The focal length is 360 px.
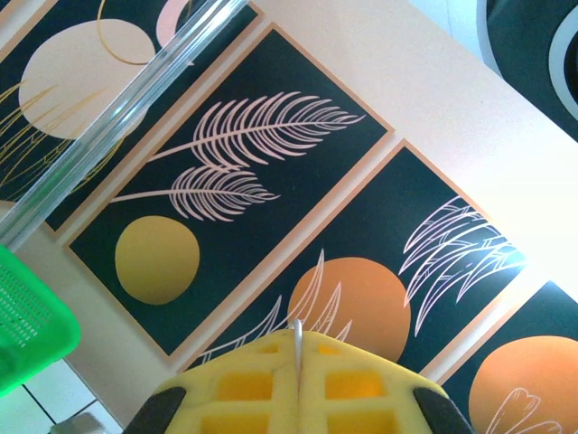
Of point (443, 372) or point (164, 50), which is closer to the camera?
point (443, 372)

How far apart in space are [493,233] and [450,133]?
0.651 feet

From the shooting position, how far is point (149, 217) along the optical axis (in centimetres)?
71.8

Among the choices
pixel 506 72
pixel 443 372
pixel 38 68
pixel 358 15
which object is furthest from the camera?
pixel 506 72

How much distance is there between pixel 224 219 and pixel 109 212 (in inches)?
9.53

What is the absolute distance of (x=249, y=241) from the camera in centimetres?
69.3

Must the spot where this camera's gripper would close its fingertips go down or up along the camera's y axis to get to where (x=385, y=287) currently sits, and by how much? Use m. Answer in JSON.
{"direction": "down", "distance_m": 0.093}

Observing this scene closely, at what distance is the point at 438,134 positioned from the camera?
65.9cm

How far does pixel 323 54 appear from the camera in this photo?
2.267ft

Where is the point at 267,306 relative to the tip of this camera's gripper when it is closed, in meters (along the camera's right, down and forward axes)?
(-0.039, 0.134, 0.590)

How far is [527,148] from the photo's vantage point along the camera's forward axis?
638 mm

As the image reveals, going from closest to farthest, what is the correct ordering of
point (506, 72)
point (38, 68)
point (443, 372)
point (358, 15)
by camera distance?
point (38, 68) < point (443, 372) < point (358, 15) < point (506, 72)

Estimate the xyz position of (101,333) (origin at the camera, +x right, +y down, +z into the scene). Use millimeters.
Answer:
(-370, 227, 706)

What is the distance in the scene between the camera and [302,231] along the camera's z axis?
2.237 feet

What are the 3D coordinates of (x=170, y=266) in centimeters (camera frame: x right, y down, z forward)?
(-23.3, 9.4, 71.0)

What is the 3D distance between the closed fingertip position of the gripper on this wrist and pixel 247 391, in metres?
0.023

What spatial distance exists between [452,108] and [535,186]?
202 mm

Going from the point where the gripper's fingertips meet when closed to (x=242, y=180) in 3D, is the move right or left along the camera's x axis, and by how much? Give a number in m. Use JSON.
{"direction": "left", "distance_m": 0.089}

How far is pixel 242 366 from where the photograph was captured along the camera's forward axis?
0.073 meters

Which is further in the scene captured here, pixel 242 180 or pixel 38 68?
pixel 242 180

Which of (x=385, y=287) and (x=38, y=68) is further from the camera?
(x=385, y=287)

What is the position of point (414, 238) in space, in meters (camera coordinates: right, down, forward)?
(0.235, 0.035, 0.656)

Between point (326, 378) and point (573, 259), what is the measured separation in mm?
740

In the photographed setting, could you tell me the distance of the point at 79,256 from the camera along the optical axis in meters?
0.730

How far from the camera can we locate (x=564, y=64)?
189.9cm

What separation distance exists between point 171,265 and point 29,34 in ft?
1.408

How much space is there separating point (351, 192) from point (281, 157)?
0.494 feet
